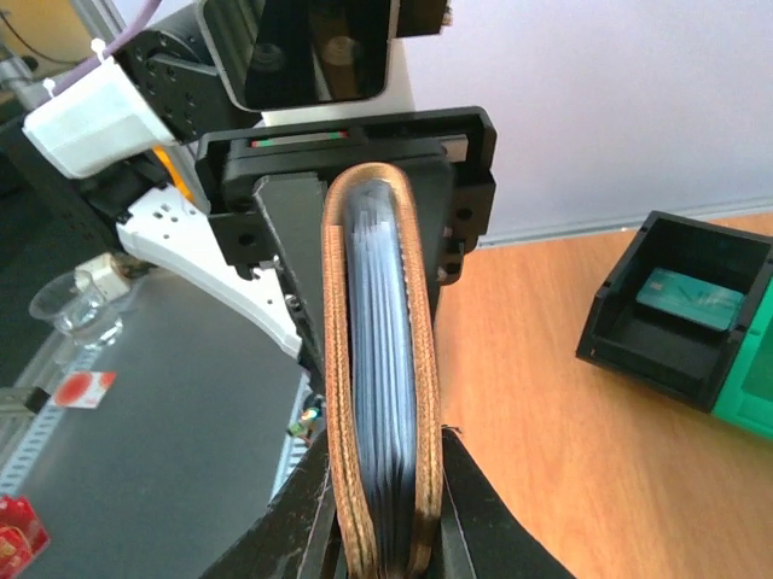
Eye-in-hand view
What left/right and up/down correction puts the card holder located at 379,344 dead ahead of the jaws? In its own frame, the gripper should go toward the card holder located at 379,344 by 1 millimetre left and 30 millimetres up.
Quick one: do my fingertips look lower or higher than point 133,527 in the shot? In the shot, the fingertips appear higher than point 133,527.
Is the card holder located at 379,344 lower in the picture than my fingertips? No.
